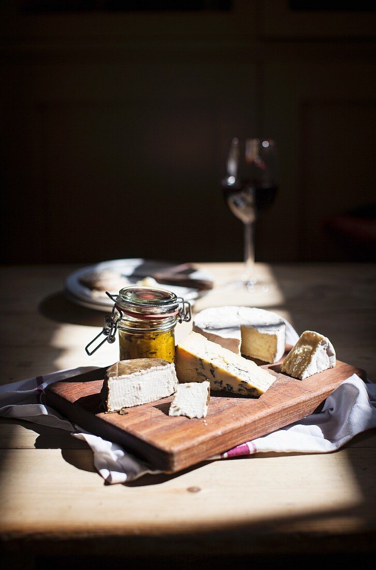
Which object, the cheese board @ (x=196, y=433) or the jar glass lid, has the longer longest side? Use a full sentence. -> If the cheese board @ (x=196, y=433) and the jar glass lid were placed side by side, the bigger would be the cheese board.
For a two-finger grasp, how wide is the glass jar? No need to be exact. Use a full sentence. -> For the glass jar, the width is 0.09 meters.
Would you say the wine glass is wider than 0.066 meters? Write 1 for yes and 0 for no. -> 1
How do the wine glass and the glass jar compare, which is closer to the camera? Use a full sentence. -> In this photo, of the wine glass and the glass jar, the one closer to the camera is the glass jar.
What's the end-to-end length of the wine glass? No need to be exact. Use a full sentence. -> Based on the photo, the length of the wine glass is estimated at 0.24 meters.
